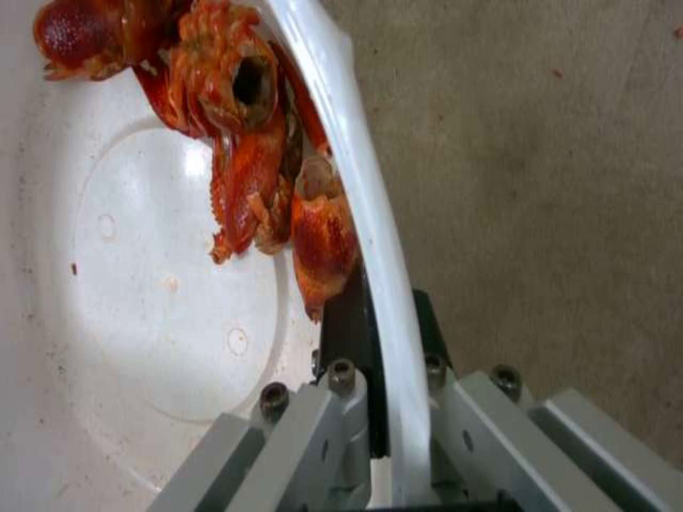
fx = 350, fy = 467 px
Report the depth value at point <82, 160>. (in cm) Close to 17.9 cm.
Depth-wise, point <416, 270> or point <473, 158>: which comes first? The nearer one is point <473, 158>.
Estimate depth: point <575, 333>. (in cm) Approximately 67.9 cm.
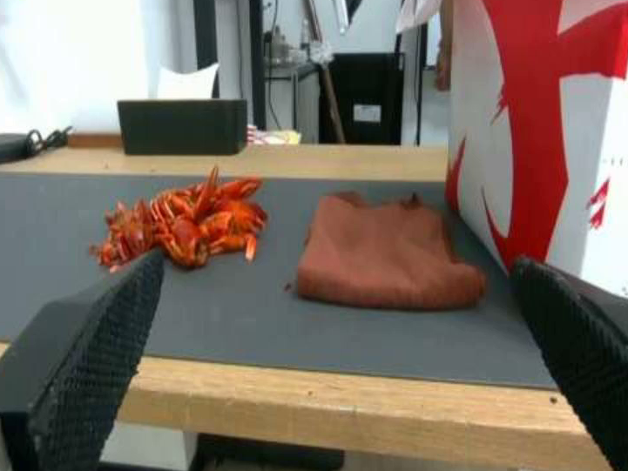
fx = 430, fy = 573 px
Report the depth value at point <518, 455>. (in cm) Close to 24.2 cm.
Depth-wise, point <498, 340> or point <246, 281>: which comes first? The nearer one is point <498, 340>.
Estimate depth: point <509, 430>. (in cm) Approximately 23.9 cm.
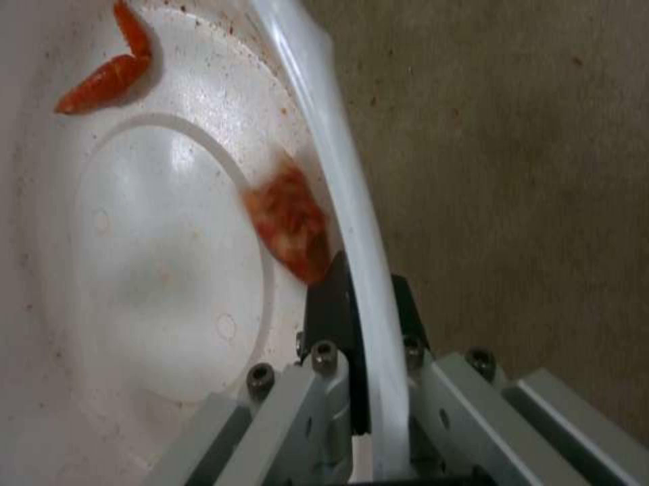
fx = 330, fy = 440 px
Report the depth value at point <551, 21>. (in cm) Close to 57.6 cm.
Estimate depth: point <460, 139>. (in cm) Approximately 69.1 cm.
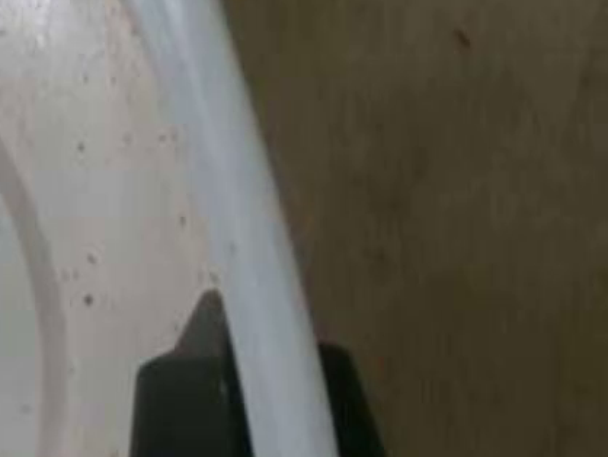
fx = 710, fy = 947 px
Report the depth value at point <453, 165>. (in cm) Close to 69.6 cm.
Estimate depth: point <358, 106>. (in cm) Approximately 70.7 cm.
